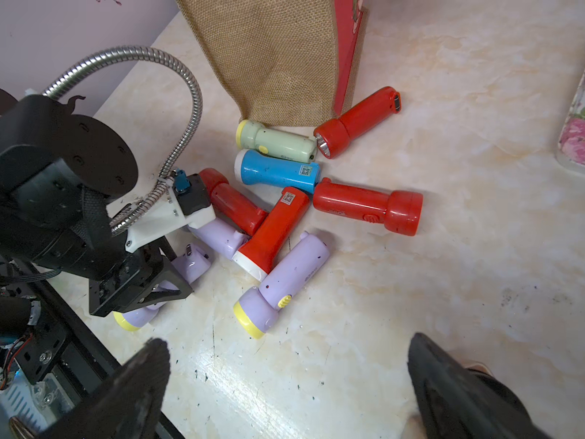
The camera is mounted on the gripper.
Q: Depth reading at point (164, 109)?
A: 50.4 cm
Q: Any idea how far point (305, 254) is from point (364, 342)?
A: 10.6 cm
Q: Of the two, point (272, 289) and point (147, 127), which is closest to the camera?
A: point (272, 289)
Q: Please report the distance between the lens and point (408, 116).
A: 34.8 cm
